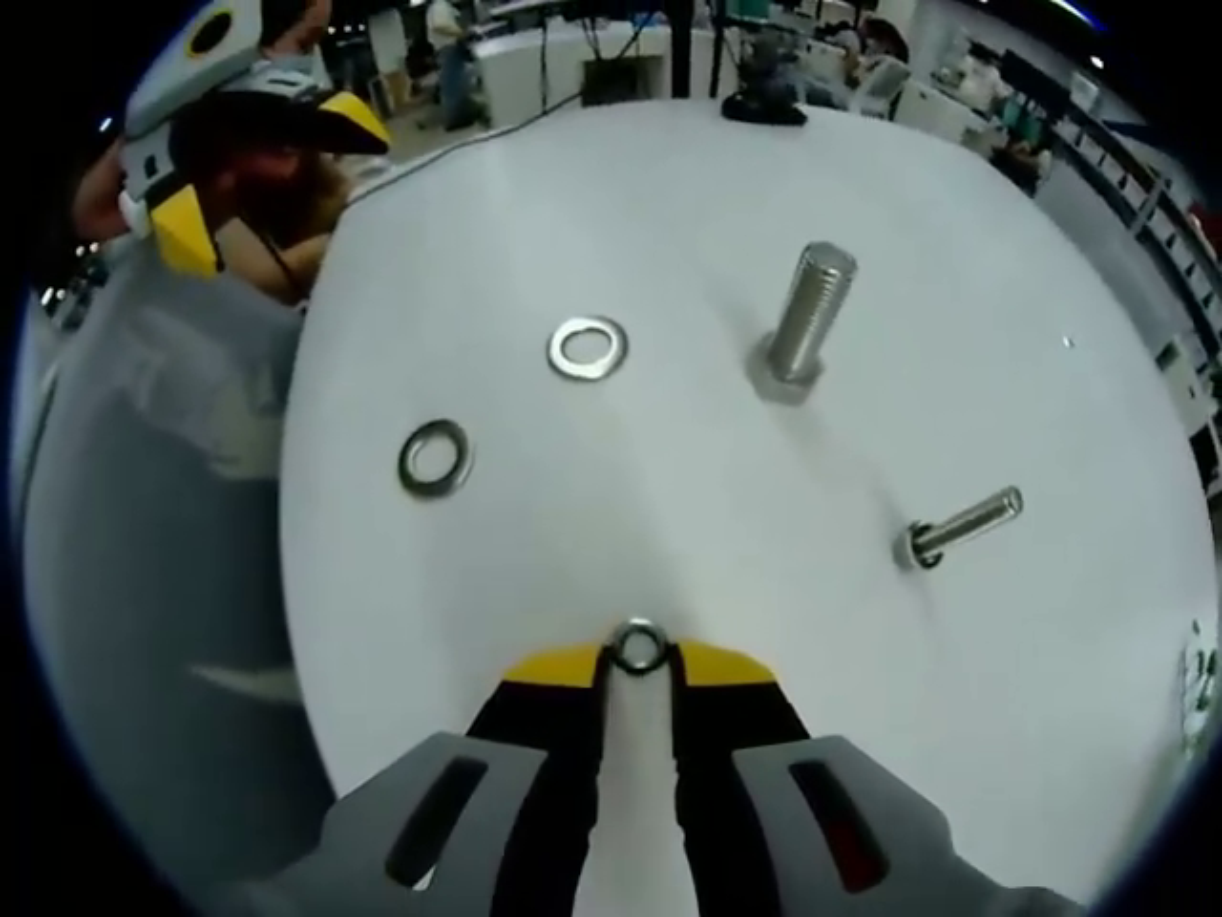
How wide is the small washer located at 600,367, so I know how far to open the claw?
about 3.5 centimeters
